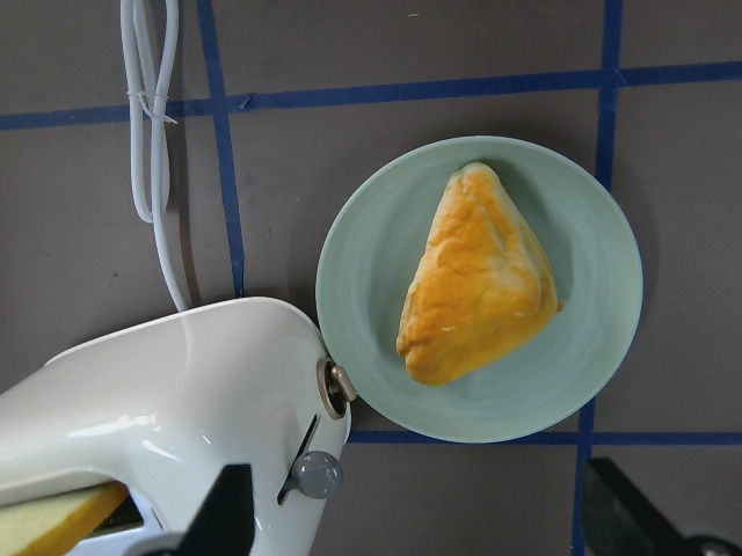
L/R of the small round knob @ x=315, y=469 w.r.t. gripper: left
camera range to the small round knob @ x=315, y=469: 249 mm
